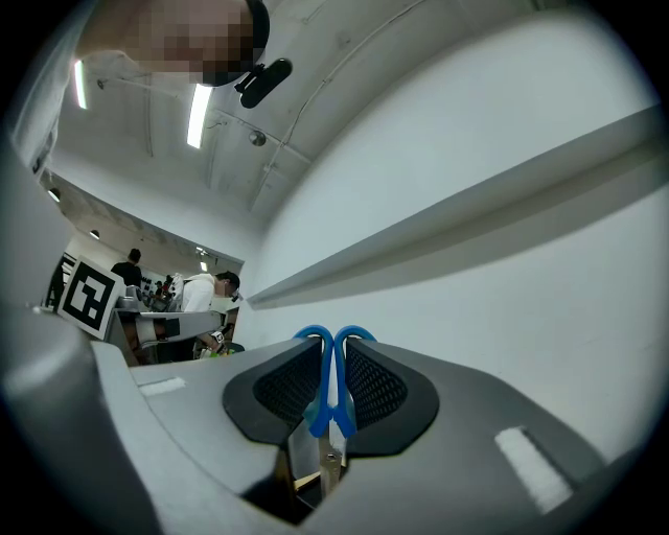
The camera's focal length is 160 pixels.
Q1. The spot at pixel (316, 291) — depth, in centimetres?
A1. Approximately 97.6 cm.

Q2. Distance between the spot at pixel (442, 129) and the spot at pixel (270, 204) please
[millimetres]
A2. Approximately 2620 mm.

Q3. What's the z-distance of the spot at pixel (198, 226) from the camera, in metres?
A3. Approximately 2.010 m.

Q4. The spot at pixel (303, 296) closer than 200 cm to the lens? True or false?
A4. True.

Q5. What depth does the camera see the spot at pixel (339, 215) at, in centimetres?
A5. Approximately 76.2 cm.

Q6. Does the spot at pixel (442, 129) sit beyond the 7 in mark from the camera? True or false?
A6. True.

